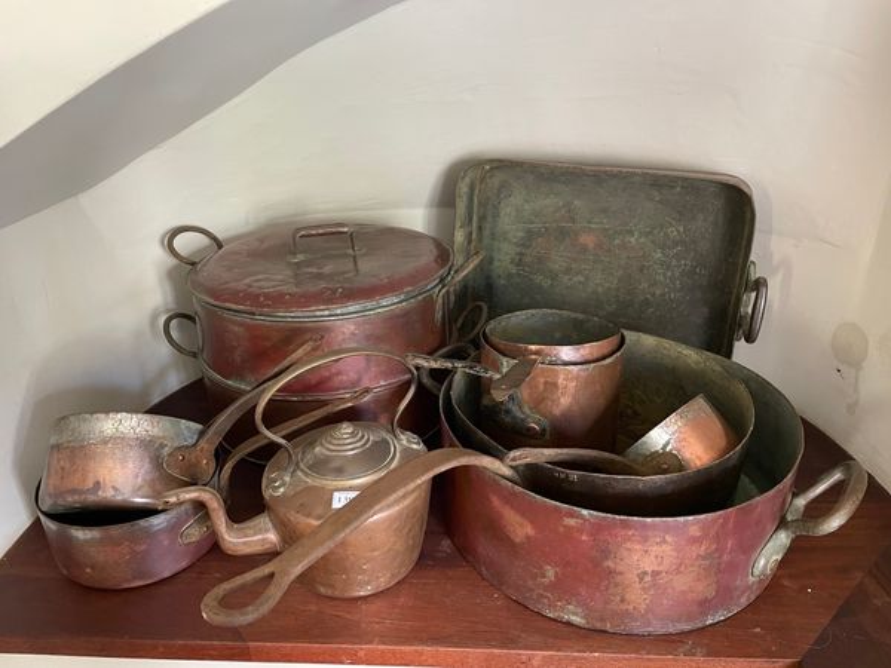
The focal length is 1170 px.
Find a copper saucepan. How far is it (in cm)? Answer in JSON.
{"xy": [132, 453], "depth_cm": 131.9}
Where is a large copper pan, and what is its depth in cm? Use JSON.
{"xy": [639, 547], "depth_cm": 121.5}
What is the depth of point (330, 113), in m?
1.630
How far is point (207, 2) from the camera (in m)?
1.184
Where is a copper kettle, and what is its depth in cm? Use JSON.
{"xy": [325, 492], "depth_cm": 127.9}
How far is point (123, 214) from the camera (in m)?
1.573
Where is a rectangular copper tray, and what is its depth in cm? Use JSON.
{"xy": [612, 247], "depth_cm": 163.1}
